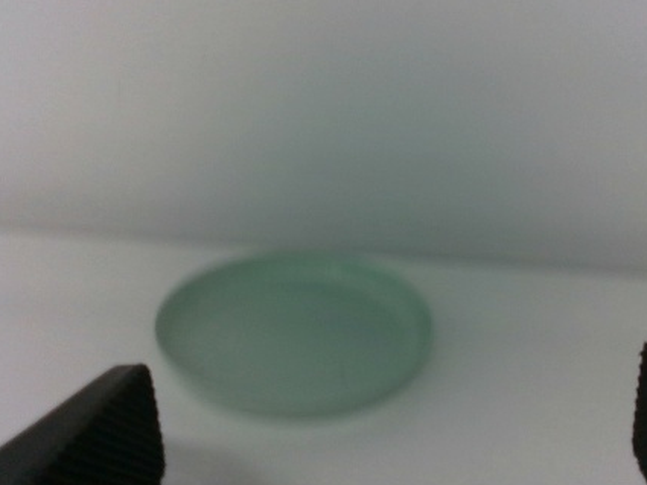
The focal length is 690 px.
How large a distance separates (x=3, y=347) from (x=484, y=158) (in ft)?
1.323

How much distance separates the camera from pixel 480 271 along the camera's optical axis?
59.0 cm

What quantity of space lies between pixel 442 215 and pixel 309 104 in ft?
0.519

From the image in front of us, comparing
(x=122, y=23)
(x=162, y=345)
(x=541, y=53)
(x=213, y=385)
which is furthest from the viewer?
(x=122, y=23)

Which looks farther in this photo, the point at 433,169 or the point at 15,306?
the point at 433,169

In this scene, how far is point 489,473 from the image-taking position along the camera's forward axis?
0.373 metres

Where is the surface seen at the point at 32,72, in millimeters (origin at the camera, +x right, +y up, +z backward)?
(-253, 149, -619)

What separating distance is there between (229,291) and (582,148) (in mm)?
326

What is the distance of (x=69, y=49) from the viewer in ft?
2.002

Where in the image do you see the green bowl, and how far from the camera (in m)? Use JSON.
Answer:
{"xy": [296, 333], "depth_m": 0.488}

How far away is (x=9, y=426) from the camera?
0.385 meters

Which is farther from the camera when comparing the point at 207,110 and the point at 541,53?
the point at 207,110

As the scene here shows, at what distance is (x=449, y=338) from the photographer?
489mm

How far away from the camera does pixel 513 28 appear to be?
1.813 ft

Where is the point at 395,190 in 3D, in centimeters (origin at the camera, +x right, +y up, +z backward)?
(6.6, 4.8, -63.1)

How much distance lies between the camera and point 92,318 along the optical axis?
49.0 centimetres

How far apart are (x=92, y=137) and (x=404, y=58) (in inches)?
11.50

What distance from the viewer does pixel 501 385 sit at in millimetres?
444
